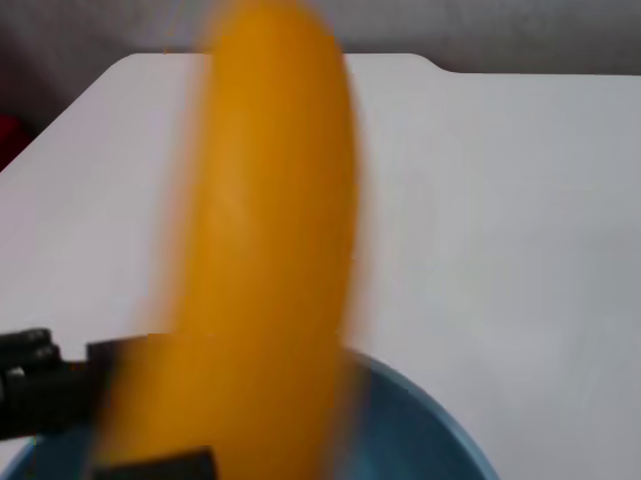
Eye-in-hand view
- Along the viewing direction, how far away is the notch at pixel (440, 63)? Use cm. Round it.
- 56 cm
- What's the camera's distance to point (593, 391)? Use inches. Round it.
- 12 in
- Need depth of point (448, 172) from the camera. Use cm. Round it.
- 44 cm
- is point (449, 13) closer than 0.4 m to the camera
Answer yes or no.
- no
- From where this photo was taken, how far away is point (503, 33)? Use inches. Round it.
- 20 in
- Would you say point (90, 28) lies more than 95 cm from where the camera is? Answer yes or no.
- no
